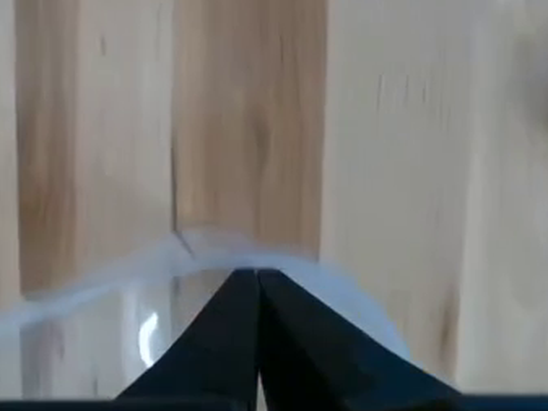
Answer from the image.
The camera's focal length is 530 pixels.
camera-to-point (187, 135) distance (cm) = 14.6
Euclidean distance point (187, 135) to point (382, 249) (cm) = 6.6
point (225, 150) depth (from camera) (cm) = 14.8
